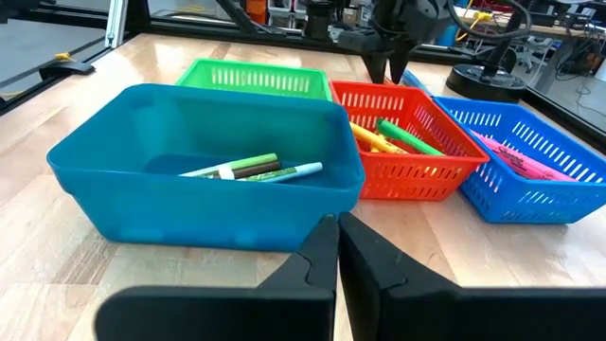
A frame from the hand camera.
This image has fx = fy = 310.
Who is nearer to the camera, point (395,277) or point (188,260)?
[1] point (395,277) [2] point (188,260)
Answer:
1
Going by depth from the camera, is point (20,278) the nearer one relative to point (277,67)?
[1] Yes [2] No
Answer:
1
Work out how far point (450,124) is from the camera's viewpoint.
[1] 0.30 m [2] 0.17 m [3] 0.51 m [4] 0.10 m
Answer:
1
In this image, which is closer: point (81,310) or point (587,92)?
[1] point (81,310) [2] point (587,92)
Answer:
1
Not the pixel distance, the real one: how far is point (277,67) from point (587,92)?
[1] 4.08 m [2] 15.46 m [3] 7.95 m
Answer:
1
